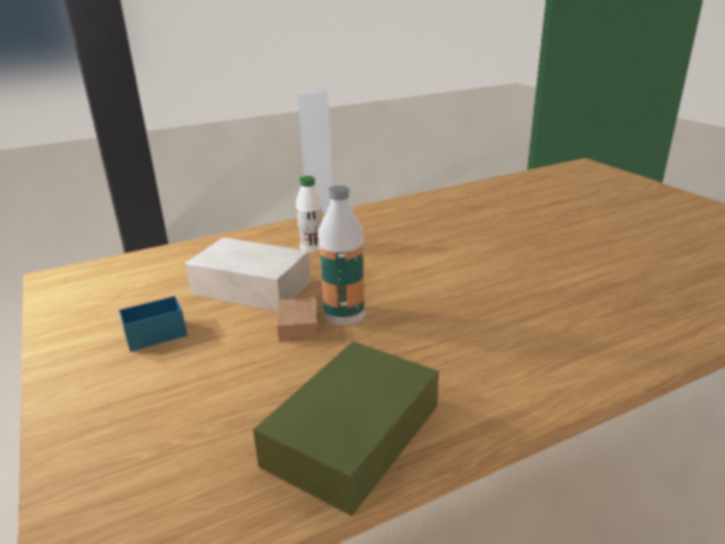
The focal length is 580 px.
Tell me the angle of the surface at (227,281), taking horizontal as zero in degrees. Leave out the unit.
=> 90
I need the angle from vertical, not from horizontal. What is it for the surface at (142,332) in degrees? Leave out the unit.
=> 0
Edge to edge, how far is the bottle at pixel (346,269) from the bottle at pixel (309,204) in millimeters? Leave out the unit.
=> 218
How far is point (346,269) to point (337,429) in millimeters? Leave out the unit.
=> 308
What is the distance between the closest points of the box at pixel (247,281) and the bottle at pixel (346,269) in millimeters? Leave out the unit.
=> 69
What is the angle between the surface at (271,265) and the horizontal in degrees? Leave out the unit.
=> 0
